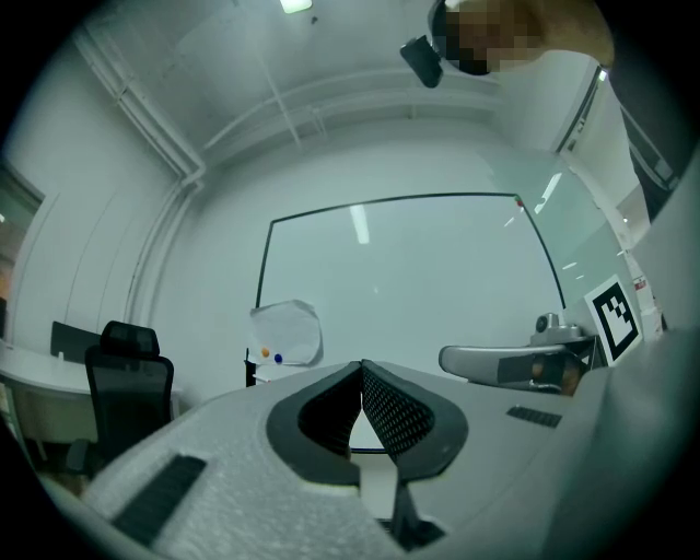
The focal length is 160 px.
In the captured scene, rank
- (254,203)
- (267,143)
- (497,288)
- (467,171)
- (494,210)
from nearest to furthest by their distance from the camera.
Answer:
(497,288) → (494,210) → (467,171) → (254,203) → (267,143)

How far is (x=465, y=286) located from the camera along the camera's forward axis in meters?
0.462

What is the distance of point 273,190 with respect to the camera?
1.319m

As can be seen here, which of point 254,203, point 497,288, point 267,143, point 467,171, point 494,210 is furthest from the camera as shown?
point 267,143

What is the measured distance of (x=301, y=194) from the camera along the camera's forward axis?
1205mm

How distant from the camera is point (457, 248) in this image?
508mm

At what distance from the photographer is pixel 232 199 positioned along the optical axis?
1465 mm

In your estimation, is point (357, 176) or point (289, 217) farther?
point (357, 176)

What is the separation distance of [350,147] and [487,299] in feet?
5.610

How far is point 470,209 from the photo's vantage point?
0.553 meters

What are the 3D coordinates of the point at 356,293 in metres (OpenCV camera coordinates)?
(0.002, 0.045, 0.523)

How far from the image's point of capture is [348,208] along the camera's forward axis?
0.655 metres

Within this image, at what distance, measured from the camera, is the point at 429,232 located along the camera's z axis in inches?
21.67

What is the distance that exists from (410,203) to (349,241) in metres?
0.291

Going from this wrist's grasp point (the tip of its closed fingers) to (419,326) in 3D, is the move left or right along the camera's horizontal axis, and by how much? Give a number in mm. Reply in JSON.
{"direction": "right", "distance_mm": 178}

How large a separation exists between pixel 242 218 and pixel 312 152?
0.984 m

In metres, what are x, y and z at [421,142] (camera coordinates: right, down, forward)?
(0.619, -1.283, 1.222)

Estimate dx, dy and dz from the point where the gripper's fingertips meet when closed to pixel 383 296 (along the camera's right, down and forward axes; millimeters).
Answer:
(79, 0, 393)

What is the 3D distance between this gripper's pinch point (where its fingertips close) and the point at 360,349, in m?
0.384

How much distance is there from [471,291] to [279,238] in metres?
0.757

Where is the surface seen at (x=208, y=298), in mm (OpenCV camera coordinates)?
(-1148, 145, 1038)

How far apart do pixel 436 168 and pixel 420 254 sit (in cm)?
100.9

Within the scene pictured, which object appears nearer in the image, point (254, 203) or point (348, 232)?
point (348, 232)

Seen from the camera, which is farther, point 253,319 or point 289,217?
point 289,217

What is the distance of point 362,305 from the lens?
0.506m

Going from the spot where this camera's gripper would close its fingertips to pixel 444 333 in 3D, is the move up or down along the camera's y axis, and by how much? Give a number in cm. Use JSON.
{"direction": "down", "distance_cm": 10.1}

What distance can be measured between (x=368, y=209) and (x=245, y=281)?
0.892 m
